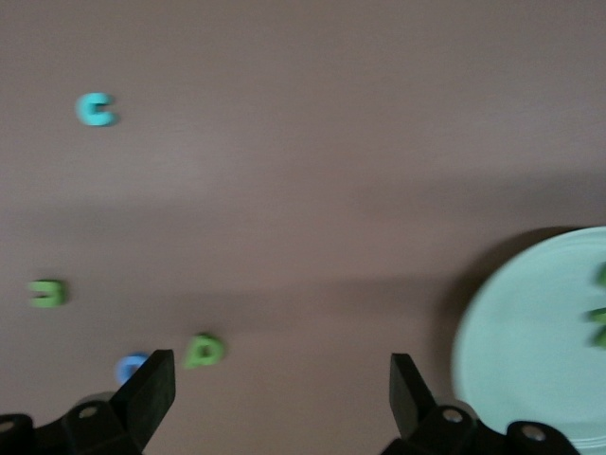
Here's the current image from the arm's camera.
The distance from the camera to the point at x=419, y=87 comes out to 10.6 inches.
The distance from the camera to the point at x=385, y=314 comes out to 11.6 inches.
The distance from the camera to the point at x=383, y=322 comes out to 11.7 inches.
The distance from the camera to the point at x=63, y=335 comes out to 12.7 inches.
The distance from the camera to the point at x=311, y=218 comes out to 11.4 inches.
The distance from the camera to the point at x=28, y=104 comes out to 11.6 inches.
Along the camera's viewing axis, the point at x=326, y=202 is 11.3 inches out.
